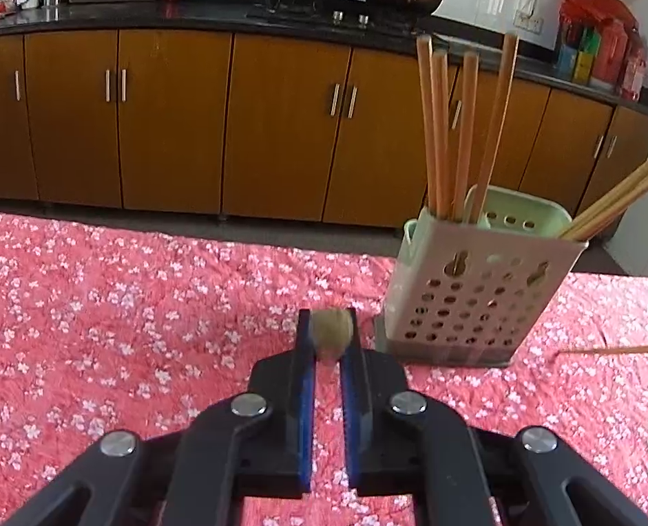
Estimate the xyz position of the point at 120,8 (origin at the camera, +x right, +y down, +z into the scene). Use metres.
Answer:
(-0.773, -0.934, 1.243)

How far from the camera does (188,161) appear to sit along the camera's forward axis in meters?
1.392

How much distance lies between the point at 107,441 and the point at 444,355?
1.047 ft

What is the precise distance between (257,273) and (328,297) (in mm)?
73

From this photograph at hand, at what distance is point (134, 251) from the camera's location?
0.402 meters

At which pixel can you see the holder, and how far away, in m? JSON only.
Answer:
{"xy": [472, 299], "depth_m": 0.308}

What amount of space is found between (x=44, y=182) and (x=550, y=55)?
244.1 cm

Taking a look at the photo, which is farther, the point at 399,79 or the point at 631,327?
the point at 399,79

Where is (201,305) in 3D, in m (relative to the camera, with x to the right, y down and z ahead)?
(-0.108, 0.039, 0.365)

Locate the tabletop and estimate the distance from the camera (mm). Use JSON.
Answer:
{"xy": [88, 320], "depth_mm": 321}

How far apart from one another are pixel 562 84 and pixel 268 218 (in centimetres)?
129.1

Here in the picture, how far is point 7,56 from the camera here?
1034 millimetres

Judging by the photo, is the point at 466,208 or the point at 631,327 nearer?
the point at 466,208

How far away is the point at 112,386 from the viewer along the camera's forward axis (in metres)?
0.278

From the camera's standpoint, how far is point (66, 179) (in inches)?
53.65

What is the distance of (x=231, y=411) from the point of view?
77 millimetres

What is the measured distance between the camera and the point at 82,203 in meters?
1.433

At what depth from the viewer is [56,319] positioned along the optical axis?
0.311m

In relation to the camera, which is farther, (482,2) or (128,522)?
(482,2)
